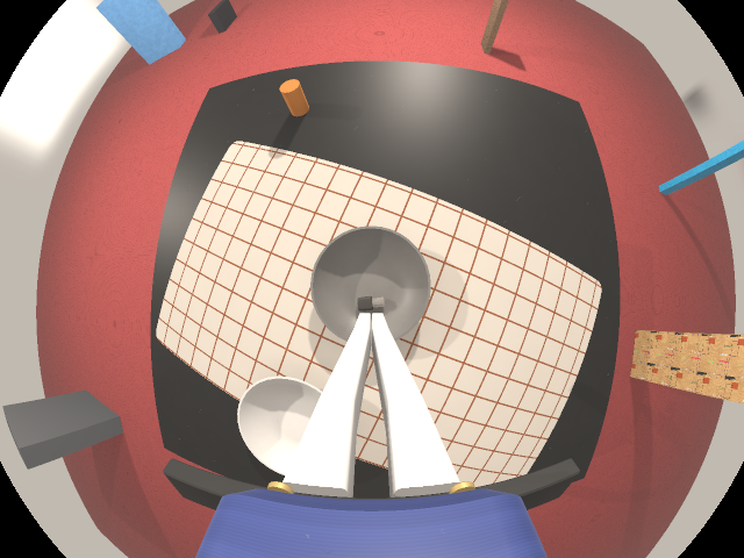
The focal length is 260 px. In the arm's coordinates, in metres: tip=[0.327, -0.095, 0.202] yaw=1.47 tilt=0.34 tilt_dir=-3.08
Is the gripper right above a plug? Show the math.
Plug: pixel (370, 302)
Spot straight below the gripper: (379, 314)
Error right in the picture ≈ -0.010 m
Error up in the picture ≈ 0.014 m
Picture right, in the arm's axes = (cos(yaw), sin(yaw)) = (cos(1.47), sin(1.47)) = (0.101, 0.995)
Picture up, in the arm's axes = (-sin(yaw), cos(yaw)) = (-0.995, 0.101)
Move = error right * picture right + error up * picture up = -0.010 * (0.101, 0.995) + 0.014 * (-0.995, 0.101) = (-0.015, -0.009) m
Target = tip + move = (0.327, -0.095) + (-0.015, -0.009) = (0.312, -0.104) m
Distance to move = sqrt((-0.015)^2 + (-0.009)^2) = 0.017 m
Lined up (within 0.02 m)? 0.017 < 0.02, so yes
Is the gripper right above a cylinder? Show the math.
Cylinder: pixel (294, 97)
Spot straight below the gripper: (379, 314)
Error right in the picture ≈ -0.127 m
Error up in the picture ≈ 0.327 m
Picture right, in the arm's axes = (cos(yaw), sin(yaw)) = (cos(1.47), sin(1.47)) = (0.101, 0.995)
Picture up, in the arm's axes = (-sin(yaw), cos(yaw)) = (-0.995, 0.101)
Move = error right * picture right + error up * picture up = -0.127 * (0.101, 0.995) + 0.327 * (-0.995, 0.101) = (-0.338, -0.093) m
Target = tip + move = (0.327, -0.095) + (-0.338, -0.093) = (-0.011, -0.188) m
Distance to move = sqrt((-0.338)^2 + (-0.093)^2) = 0.351 m
Lined up (within 0.02 m)? 0.351 >= 0.02, so no
